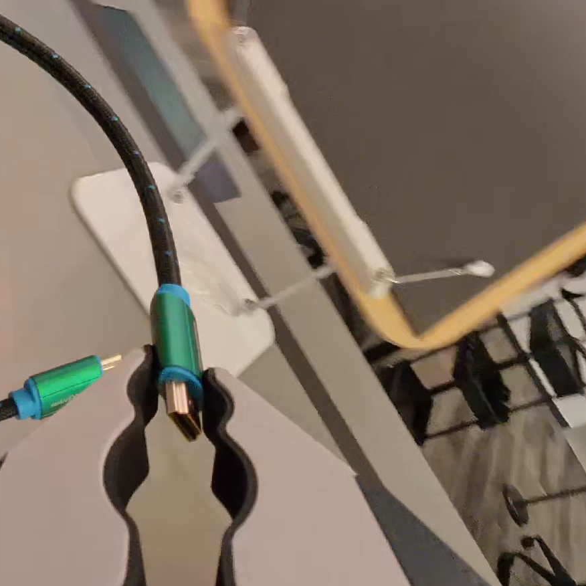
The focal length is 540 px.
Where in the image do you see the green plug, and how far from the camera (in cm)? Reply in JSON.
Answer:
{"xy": [175, 338], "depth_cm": 12.9}

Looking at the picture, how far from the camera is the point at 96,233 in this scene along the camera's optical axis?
0.465 metres

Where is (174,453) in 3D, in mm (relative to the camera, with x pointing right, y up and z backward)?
(-96, -130, -412)

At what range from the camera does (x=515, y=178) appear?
0.488m

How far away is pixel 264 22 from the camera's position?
17.20 inches

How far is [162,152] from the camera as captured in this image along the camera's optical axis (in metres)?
0.624

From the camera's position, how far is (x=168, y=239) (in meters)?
0.152

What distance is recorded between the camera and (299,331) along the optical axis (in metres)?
0.675

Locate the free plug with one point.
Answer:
[64, 386]

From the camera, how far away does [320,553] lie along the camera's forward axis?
74 mm

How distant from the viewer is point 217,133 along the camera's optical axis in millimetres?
488

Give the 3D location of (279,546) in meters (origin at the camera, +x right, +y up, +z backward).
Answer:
(-0.002, -0.037, -0.074)
